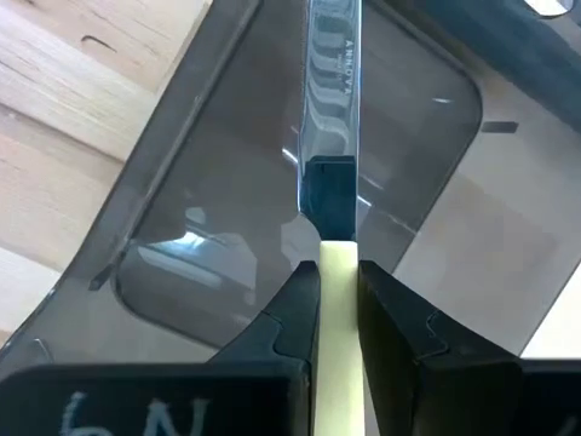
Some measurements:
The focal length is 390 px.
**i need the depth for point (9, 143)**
approx. 16.6 cm

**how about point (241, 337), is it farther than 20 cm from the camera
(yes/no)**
no

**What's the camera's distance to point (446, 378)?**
approx. 5.6 cm

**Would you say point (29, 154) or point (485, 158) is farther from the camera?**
point (485, 158)

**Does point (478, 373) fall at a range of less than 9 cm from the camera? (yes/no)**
yes

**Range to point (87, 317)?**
approx. 18.4 cm

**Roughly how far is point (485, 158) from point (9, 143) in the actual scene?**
approx. 21.8 cm

